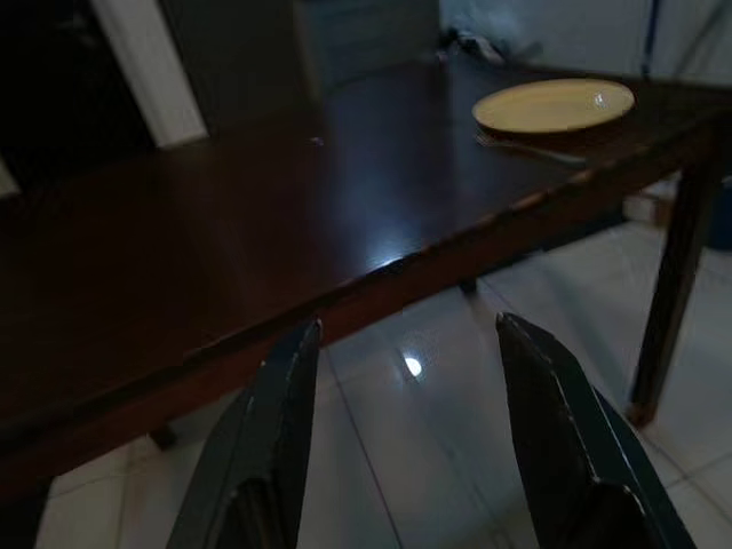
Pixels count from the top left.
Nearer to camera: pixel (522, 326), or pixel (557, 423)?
pixel (557, 423)
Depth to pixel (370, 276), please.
38.6 cm
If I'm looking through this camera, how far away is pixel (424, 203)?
46.9 cm
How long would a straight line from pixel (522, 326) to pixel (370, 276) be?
28.8 cm
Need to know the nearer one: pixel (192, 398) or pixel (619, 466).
pixel (619, 466)
